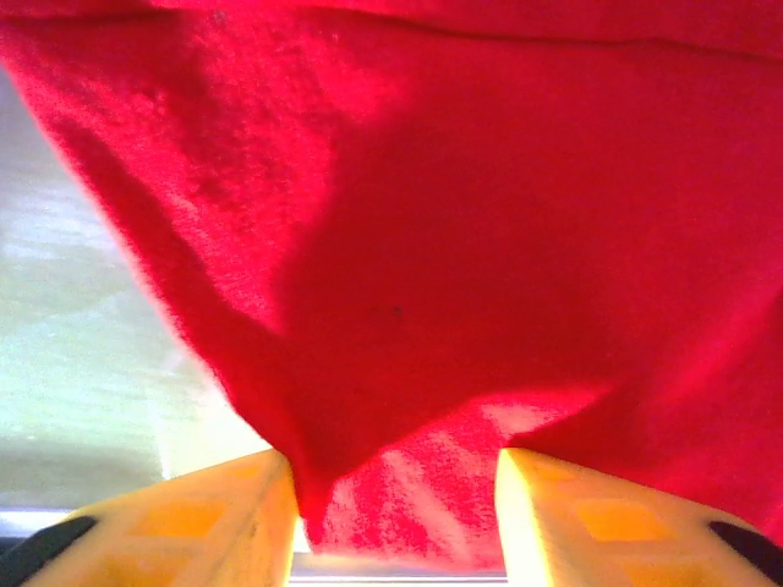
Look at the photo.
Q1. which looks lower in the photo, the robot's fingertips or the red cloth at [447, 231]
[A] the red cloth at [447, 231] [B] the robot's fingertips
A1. [B] the robot's fingertips

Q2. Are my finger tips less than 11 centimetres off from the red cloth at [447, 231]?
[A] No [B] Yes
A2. [B] Yes

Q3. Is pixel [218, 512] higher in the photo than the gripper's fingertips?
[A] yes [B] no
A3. [B] no

